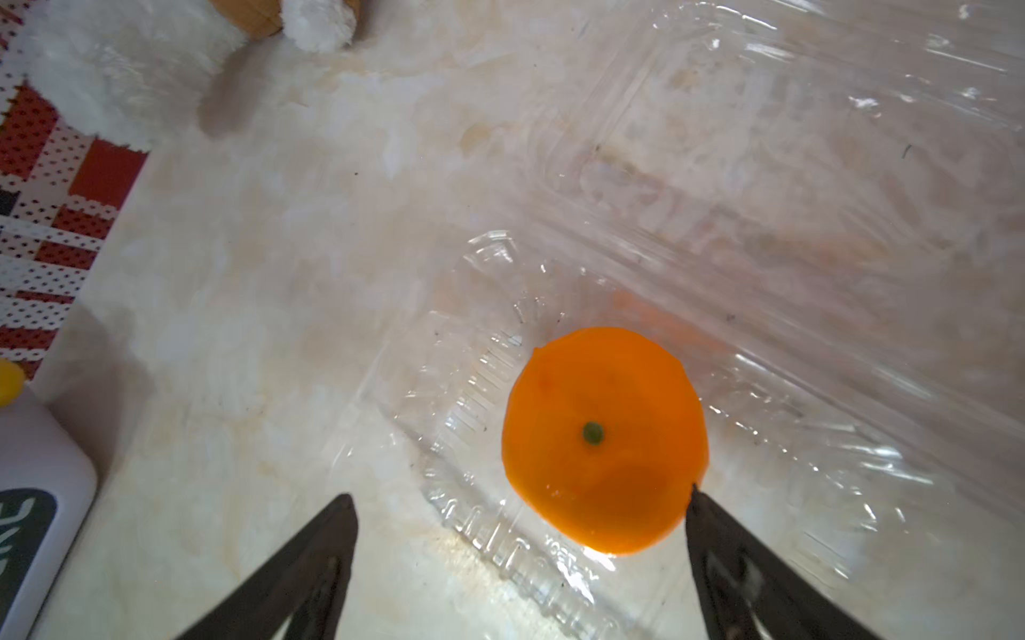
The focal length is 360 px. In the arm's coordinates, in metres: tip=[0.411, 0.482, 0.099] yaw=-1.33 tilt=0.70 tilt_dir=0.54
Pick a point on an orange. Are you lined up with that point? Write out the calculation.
Orange: pixel (603, 432)
Where the gripper would land if it went straight down: (536, 492)
Error right in the image ≈ 0.022 m
Error up in the image ≈ 0.019 m
Image right, in the arm's axes = (cos(yaw), sin(yaw)) = (cos(-1.33), sin(-1.33)) = (0.238, -0.971)
Image up, in the arm's axes = (-sin(yaw), cos(yaw)) = (0.971, 0.238)
Move = error right × image right + error up × image up = 0.022 × (0.238, -0.971) + 0.019 × (0.971, 0.238) = (0.024, -0.017) m
Target = tip + move = (0.411, 0.482) + (0.024, -0.017) = (0.435, 0.465) m
Length of the move = √(0.024² + (-0.017)²) = 0.029 m
Lined up (within 0.02 m)? 0.029 ≥ 0.02, so no
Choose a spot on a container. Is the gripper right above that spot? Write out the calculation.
Container: pixel (770, 198)
Where the gripper would land if it went straight down: (536, 492)
Error right in the image ≈ 0.100 m
Error up in the image ≈ 0.113 m
Image right, in the arm's axes = (cos(yaw), sin(yaw)) = (cos(-1.33), sin(-1.33)) = (0.238, -0.971)
Image up, in the arm's axes = (-sin(yaw), cos(yaw)) = (0.971, 0.238)
Move = error right × image right + error up × image up = 0.100 × (0.238, -0.971) + 0.113 × (0.971, 0.238) = (0.134, -0.070) m
Target = tip + move = (0.411, 0.482) + (0.134, -0.070) = (0.545, 0.412) m
Length of the move = √(0.134² + (-0.070)²) = 0.151 m
Lined up (within 0.02 m)? 0.151 ≥ 0.02, so no
